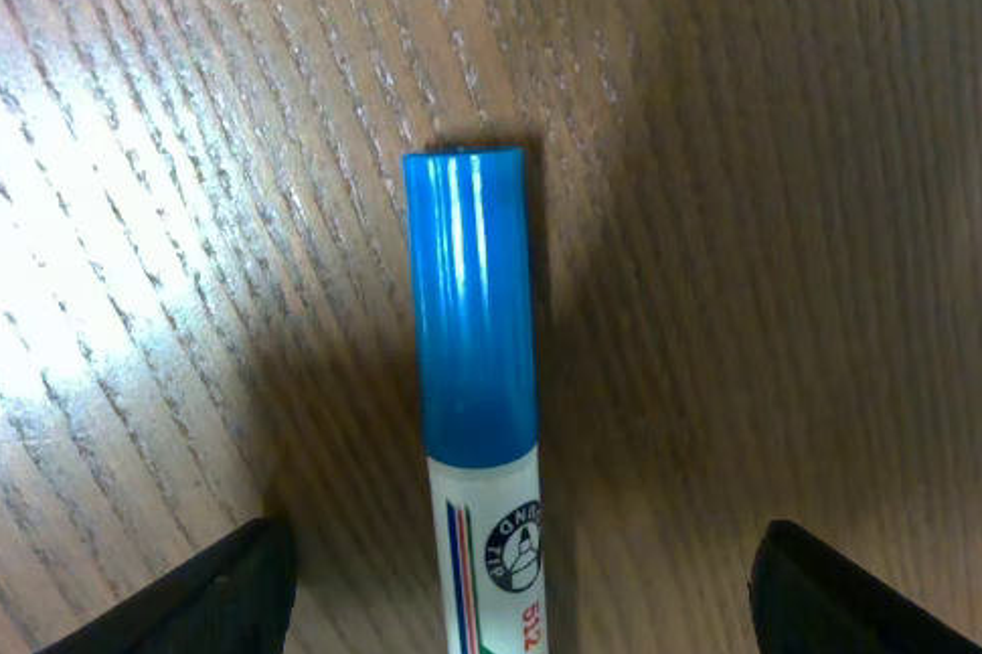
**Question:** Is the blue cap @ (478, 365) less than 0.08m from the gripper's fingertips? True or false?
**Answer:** true

